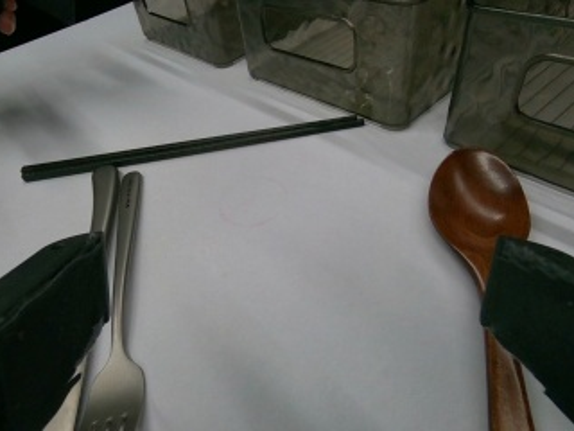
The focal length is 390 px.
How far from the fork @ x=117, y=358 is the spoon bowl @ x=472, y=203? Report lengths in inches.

It comes to 6.7 in.

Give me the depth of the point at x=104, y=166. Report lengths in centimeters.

25.8 cm, roughly.

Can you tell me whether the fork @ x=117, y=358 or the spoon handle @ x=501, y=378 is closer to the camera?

Pretty sure it's the spoon handle.

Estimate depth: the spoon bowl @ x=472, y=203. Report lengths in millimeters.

Roughly 183 mm from the viewpoint.

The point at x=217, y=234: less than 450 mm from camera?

yes

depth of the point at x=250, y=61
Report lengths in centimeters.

Its depth is about 31.5 cm.

